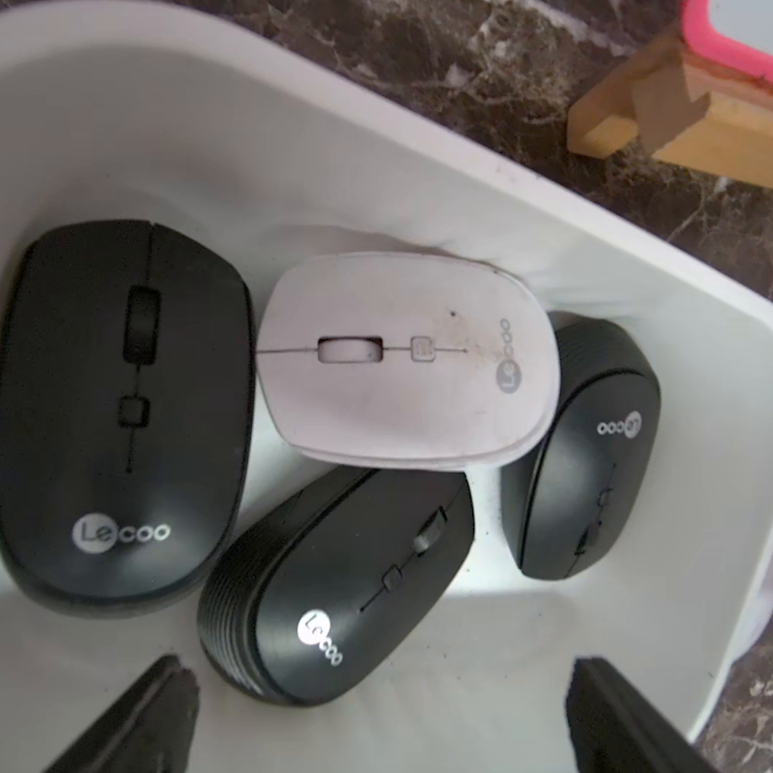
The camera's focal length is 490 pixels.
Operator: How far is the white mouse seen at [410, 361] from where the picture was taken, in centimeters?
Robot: Somewhere near 13.4cm.
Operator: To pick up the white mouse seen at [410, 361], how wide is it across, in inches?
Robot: 2.2in wide.
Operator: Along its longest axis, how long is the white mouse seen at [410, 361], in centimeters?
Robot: I'd guess 8.8cm.
